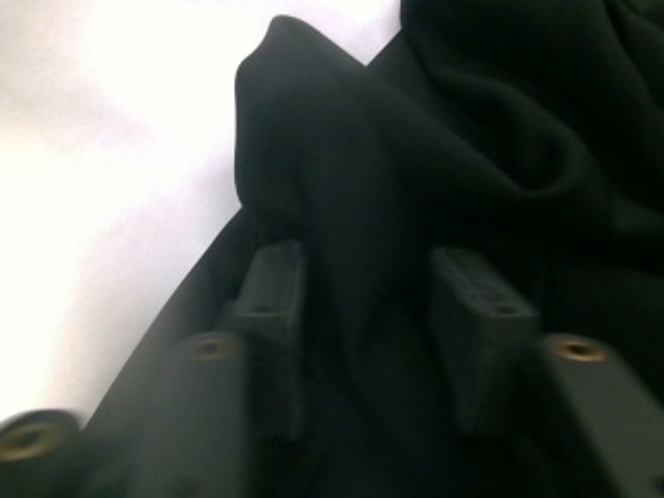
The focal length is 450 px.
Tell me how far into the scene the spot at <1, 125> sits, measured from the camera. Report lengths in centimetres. 13.8 cm.
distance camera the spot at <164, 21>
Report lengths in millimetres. 162 mm.
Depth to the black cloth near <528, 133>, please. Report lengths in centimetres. 10.9 cm.
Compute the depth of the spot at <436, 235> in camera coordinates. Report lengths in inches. 4.2 in.
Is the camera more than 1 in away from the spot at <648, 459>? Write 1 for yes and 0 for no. 1
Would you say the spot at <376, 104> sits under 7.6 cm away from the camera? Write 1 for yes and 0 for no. 0
